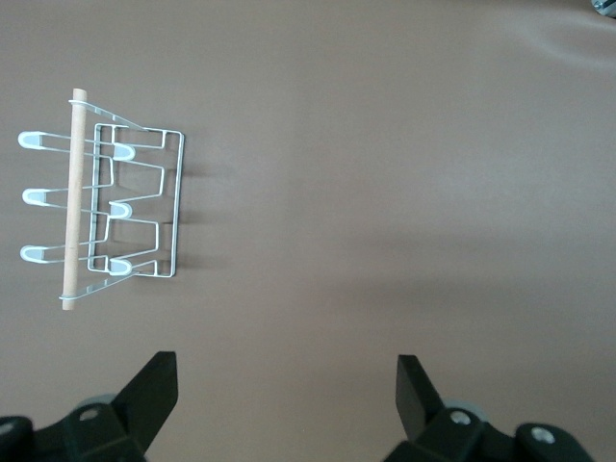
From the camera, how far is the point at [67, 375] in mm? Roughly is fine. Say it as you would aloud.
six hundred four millimetres
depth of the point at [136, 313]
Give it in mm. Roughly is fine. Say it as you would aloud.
five hundred ninety-nine millimetres
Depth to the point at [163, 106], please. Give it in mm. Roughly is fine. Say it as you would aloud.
five hundred seventy-five millimetres
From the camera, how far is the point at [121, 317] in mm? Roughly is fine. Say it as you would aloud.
five hundred ninety-eight millimetres
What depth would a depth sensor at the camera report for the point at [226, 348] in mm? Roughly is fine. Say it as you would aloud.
six hundred nine millimetres
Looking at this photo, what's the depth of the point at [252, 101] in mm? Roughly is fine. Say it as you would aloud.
five hundred seventy-nine millimetres
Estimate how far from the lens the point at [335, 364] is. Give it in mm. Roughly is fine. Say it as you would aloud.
six hundred eighteen millimetres
